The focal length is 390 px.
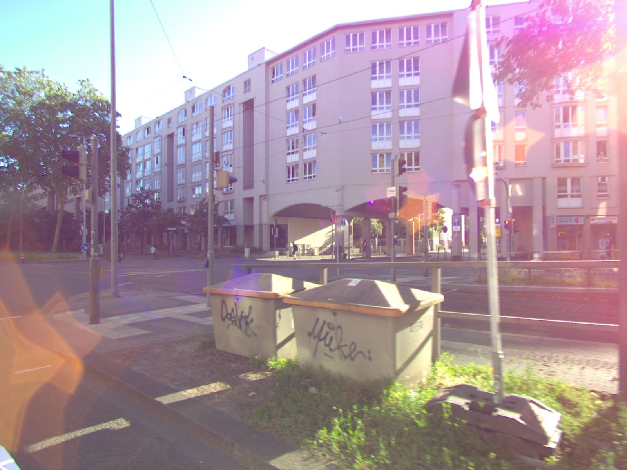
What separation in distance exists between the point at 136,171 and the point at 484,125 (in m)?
69.6

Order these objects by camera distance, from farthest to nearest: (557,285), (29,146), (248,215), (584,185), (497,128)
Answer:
(248,215) → (29,146) → (584,185) → (557,285) → (497,128)

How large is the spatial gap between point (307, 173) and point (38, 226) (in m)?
57.7

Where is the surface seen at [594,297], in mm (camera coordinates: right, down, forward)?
(6937, 1505, 10289)

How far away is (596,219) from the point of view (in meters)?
32.1

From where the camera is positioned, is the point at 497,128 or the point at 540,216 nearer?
the point at 497,128

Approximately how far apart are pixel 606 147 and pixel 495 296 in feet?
103

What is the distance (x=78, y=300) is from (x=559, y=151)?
37905mm

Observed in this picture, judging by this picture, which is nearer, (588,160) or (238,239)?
(588,160)

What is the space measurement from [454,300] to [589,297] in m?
3.46

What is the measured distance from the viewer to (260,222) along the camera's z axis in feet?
138

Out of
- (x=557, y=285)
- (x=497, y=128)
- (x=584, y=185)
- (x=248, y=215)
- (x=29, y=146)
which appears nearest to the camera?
(x=497, y=128)

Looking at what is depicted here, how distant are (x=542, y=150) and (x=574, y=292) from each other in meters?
26.2

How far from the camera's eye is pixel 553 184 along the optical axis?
32520mm

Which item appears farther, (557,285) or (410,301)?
(557,285)

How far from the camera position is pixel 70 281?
14.9 m

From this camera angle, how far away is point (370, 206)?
36423 millimetres

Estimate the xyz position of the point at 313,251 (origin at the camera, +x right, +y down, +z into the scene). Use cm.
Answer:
(-12, 187, 4631)

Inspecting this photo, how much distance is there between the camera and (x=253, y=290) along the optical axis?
1205 cm

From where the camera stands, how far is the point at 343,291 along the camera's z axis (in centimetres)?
1205

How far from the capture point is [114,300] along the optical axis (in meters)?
9.24

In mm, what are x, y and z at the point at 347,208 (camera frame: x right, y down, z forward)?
(2963, -2259, 35202)

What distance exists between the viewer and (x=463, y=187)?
111 ft
